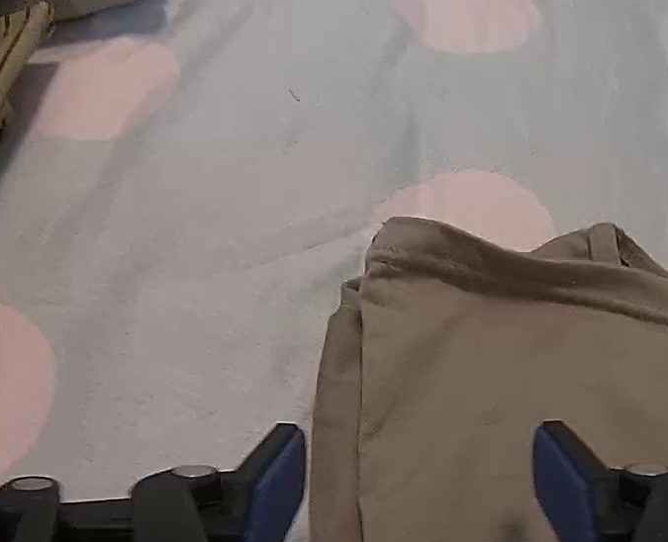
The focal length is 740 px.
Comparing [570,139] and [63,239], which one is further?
[570,139]

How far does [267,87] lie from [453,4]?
11.8 cm

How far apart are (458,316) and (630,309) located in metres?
0.061

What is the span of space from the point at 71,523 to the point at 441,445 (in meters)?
0.139

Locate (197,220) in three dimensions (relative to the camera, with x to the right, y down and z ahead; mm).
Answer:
(-51, -19, 271)

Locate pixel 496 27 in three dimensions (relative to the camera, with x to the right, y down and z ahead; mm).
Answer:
(80, -123, 353)

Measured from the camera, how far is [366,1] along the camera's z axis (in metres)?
0.360

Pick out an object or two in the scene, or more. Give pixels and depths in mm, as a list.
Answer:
- tan garment (617, 395): 219 mm

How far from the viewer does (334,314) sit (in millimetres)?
237

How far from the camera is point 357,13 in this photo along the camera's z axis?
1.160 feet

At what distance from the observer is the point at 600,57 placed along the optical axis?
13.61 inches

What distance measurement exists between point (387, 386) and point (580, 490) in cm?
12.0

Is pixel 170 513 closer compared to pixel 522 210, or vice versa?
pixel 170 513

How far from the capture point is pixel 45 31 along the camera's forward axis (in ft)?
0.955

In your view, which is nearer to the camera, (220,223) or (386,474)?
(386,474)

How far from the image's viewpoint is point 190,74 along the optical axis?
320mm

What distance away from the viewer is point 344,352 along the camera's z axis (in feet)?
0.746

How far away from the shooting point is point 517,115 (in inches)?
12.33
